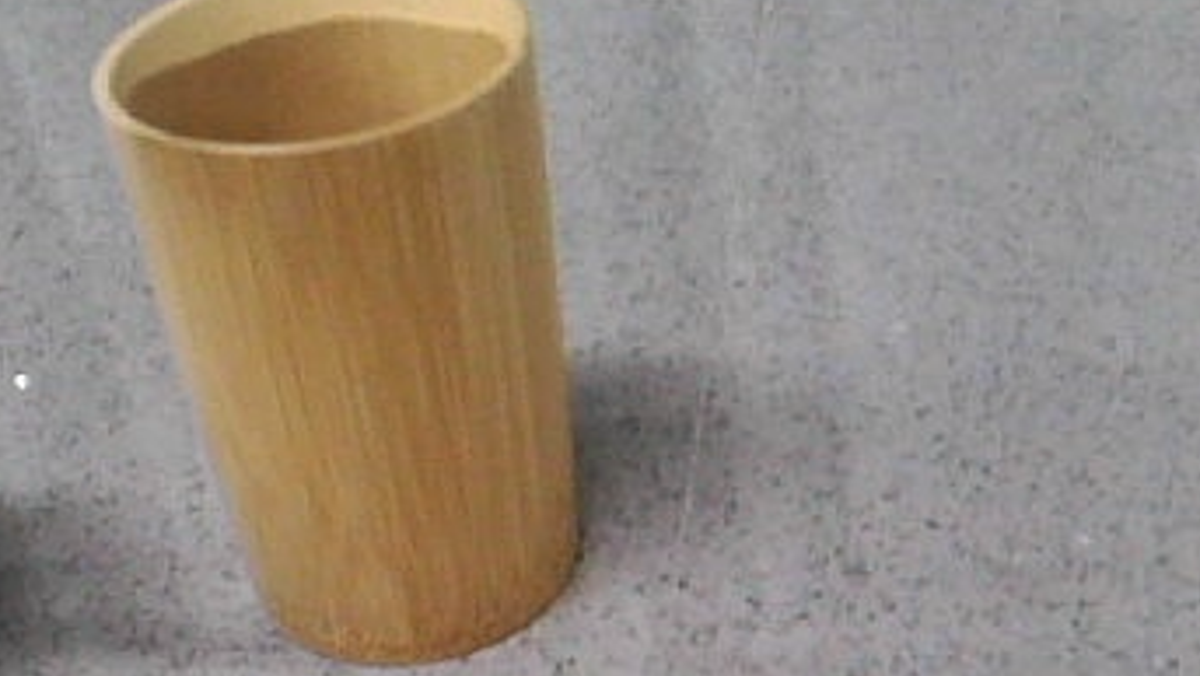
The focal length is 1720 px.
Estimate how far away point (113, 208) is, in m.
0.54
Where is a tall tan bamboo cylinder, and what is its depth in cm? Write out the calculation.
Location: (341, 327)
Opposite edges: (183, 366), (551, 251)
Size in the image = √((551 − 183)² + (366 − 251)²) = 386 px
Physical size ≈ 7.6 cm
Distance = focal length × physical size ÷ size in the image = 1720 × 7.6 ÷ 386 = 33.9 cm
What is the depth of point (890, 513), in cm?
41.0
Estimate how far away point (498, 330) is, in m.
0.34
